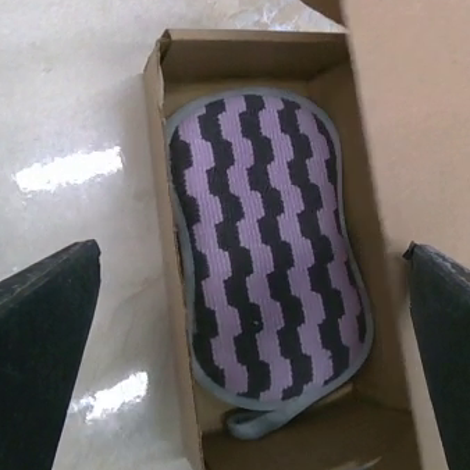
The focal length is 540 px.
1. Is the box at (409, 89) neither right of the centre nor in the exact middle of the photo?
no
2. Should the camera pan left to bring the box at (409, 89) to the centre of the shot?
no
